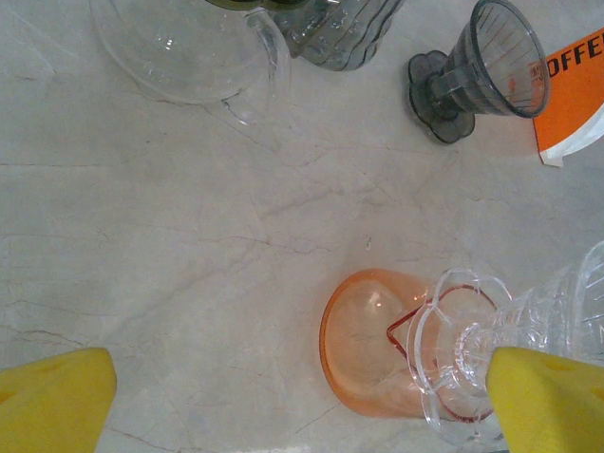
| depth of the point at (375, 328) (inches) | 11.4 |
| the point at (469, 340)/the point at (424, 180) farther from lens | point at (424, 180) |
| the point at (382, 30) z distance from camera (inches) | 11.0 |
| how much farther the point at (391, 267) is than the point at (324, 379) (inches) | 1.9 |
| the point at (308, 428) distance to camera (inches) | 9.7 |
